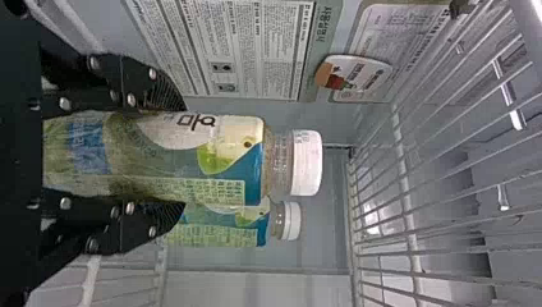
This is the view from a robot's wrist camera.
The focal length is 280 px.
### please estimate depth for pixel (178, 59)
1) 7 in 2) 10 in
2

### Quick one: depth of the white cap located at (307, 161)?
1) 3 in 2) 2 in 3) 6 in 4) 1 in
3

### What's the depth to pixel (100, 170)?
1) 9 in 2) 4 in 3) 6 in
3

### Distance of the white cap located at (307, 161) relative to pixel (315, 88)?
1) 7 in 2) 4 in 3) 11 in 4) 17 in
1

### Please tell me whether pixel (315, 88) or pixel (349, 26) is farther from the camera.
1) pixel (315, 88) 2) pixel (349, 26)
1

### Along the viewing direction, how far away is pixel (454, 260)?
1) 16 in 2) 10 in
1

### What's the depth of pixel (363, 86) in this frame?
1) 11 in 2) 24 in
1

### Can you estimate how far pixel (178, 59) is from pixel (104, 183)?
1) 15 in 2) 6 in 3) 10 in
2

